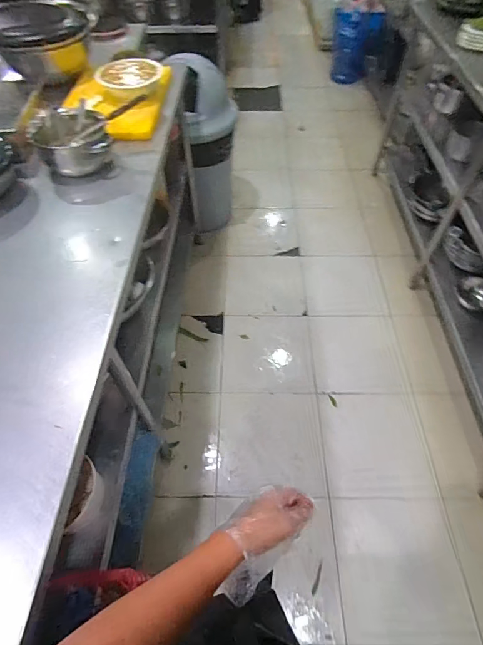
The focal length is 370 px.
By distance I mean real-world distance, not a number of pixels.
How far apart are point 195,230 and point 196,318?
55.7cm

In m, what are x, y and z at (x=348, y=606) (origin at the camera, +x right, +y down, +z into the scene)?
(0.350, 0.925, 1.203)

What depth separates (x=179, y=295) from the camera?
173.7 centimetres

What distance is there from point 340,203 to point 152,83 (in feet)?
5.33

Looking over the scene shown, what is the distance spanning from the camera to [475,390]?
1.44 metres

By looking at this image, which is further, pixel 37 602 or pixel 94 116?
pixel 94 116

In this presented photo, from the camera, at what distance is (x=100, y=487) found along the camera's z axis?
0.86 m

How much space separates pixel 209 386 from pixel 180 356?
0.681ft

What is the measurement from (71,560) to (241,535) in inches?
21.05

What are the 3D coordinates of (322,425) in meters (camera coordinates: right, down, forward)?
(0.339, 0.431, 1.545)

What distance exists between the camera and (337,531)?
1.32 m

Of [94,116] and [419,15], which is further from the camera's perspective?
[419,15]

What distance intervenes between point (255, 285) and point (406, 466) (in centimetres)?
111.8

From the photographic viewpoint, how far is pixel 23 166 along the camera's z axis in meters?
1.03

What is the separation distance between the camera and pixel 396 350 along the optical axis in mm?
1754

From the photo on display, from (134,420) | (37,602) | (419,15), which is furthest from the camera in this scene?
(419,15)

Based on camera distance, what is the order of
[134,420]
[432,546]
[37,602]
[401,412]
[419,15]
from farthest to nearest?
[419,15] → [401,412] → [432,546] → [134,420] → [37,602]

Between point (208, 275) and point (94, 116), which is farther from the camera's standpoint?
point (208, 275)

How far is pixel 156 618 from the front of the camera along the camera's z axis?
36.6 centimetres

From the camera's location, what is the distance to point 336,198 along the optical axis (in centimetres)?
251.3

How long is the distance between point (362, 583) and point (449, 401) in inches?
32.73

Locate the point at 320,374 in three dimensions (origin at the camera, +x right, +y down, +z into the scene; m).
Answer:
(0.359, 0.234, 1.676)

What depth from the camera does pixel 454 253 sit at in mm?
1625
